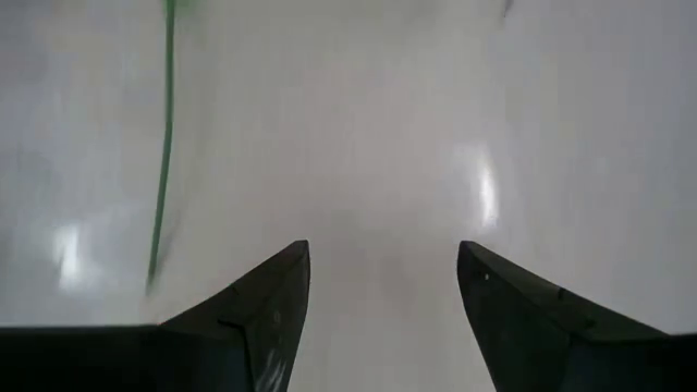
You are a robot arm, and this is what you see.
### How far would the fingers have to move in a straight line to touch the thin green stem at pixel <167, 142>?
20.8 centimetres

